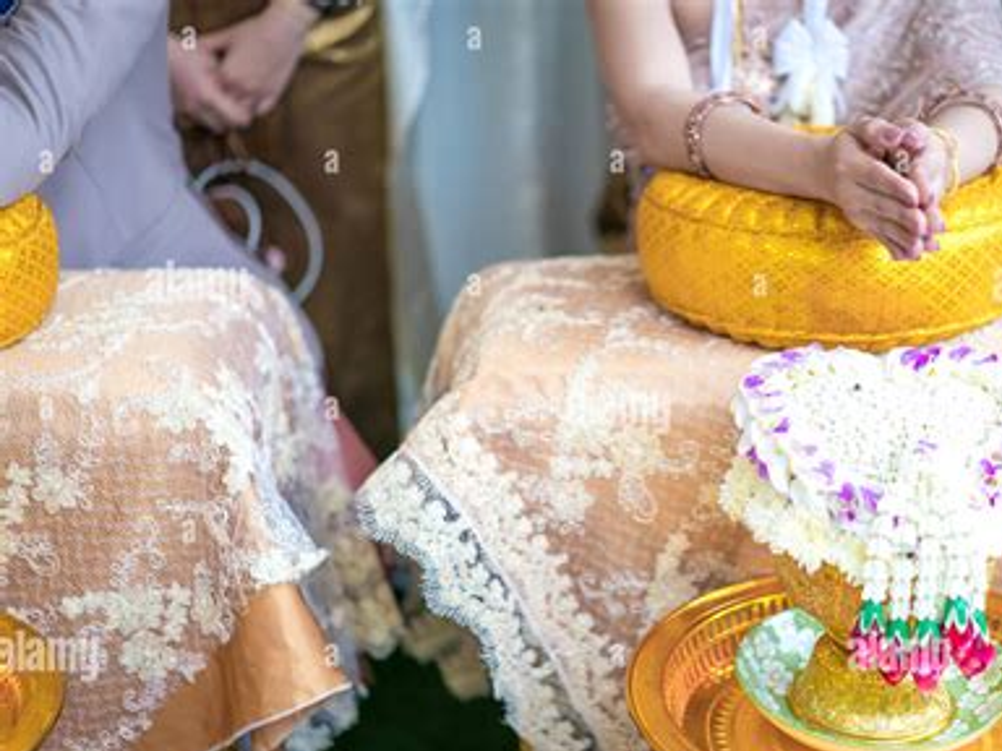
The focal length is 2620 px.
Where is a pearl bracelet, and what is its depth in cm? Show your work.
Location: (700, 126)
Endpoints: (690, 160), (729, 92)
Apparent size = sqrt((729 - 690)^2 + (160 - 92)^2) = 78 px
True size: about 6.3 cm
Depth = focal length * true size / apparent size = 2620 * 6.3 / 78 = 211.6 cm
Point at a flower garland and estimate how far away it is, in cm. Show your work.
Location: (896, 486)
Endpoints: (797, 350), (992, 655)
Apparent size = sqrt((992 - 797)^2 + (655 - 350)^2) = 362 px
True size: about 24.1 cm
Depth = focal length * true size / apparent size = 2620 * 24.1 / 362 = 174.4 cm
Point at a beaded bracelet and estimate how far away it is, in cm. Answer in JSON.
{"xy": [974, 103], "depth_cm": 214.7}
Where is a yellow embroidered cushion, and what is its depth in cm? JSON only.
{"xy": [831, 267], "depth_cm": 198.6}
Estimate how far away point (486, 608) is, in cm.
199.5
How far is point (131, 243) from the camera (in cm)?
240.4
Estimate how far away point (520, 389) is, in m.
2.009
